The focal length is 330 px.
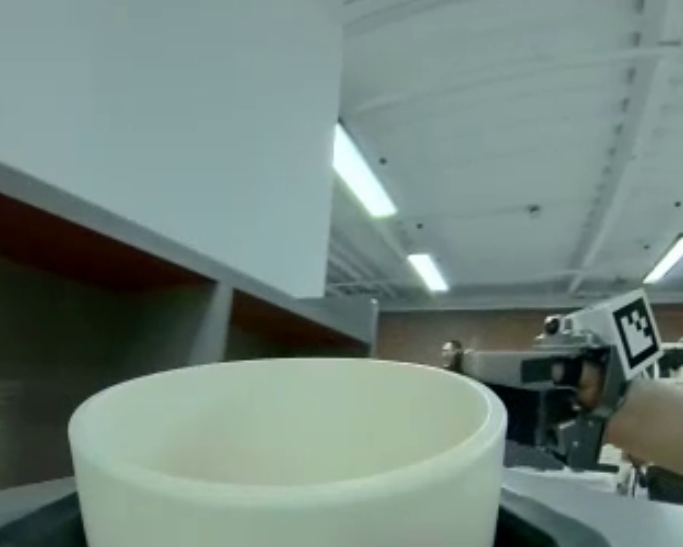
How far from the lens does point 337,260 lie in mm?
4321

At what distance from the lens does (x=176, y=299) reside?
205mm

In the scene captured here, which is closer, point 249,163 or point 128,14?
point 128,14

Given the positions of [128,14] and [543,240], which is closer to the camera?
[128,14]

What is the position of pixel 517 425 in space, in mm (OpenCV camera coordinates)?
(153, 124, 258)

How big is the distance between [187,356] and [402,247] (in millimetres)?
3677

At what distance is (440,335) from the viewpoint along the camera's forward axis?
5098mm

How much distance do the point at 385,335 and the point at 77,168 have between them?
5.439 metres

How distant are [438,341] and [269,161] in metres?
5.032

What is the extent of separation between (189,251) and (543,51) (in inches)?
86.80

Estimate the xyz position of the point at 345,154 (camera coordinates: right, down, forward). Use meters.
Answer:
(0.036, -0.681, 1.895)

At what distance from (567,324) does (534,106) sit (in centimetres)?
227.6

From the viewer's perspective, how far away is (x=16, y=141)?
0.573 ft

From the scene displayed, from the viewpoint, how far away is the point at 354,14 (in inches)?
58.95

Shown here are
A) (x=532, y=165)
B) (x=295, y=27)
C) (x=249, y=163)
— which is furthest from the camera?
(x=532, y=165)

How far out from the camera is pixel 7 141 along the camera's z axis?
0.169 metres

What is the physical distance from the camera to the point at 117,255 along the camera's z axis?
5.97 inches

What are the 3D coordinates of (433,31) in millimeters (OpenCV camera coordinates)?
(513, -1250, 1570)

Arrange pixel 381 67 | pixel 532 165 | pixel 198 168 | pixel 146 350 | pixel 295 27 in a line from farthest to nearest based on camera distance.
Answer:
pixel 532 165
pixel 381 67
pixel 295 27
pixel 198 168
pixel 146 350

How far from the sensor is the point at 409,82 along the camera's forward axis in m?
1.912

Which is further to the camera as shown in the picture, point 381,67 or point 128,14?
point 381,67

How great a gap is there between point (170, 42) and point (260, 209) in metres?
0.237

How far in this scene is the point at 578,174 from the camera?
2544 millimetres
